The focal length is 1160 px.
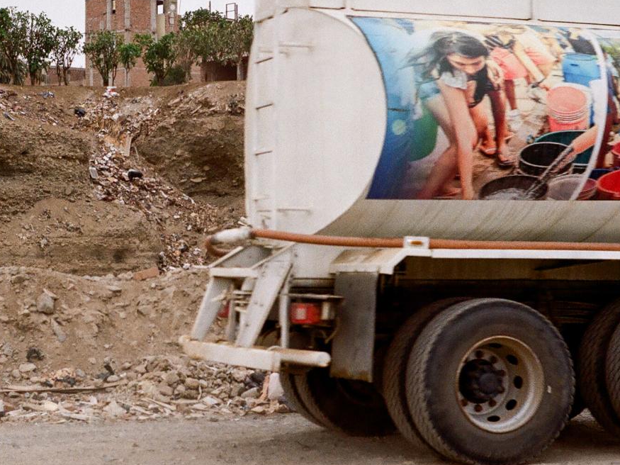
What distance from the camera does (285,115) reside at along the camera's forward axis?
8689mm

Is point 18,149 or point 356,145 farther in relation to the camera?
point 18,149

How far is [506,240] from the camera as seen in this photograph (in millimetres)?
8647

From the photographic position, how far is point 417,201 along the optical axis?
8.22m

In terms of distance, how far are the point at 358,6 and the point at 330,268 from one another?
1943 millimetres

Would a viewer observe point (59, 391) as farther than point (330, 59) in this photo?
Yes

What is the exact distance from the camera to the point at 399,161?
317 inches

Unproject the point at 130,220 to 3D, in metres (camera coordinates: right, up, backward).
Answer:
(-4.12, 0.28, -26.51)

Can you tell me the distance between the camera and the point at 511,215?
27.9 ft

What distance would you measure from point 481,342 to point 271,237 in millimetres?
1677

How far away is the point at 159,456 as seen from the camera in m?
8.92

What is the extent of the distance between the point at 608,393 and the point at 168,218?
20.5 metres

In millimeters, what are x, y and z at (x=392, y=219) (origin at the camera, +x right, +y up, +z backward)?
(588, 94, -8265)

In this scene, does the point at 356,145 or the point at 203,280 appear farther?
the point at 203,280

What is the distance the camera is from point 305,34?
8505mm

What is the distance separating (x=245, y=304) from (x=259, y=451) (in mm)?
1291

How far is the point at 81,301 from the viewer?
14455 mm

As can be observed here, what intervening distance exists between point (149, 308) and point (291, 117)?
6397mm

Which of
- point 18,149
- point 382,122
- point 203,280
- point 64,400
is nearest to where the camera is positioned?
point 382,122

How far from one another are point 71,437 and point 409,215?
3733 millimetres

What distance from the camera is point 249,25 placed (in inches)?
1560

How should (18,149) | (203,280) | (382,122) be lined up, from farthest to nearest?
(18,149), (203,280), (382,122)

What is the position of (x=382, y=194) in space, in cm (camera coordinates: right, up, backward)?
(50, 26, -810)
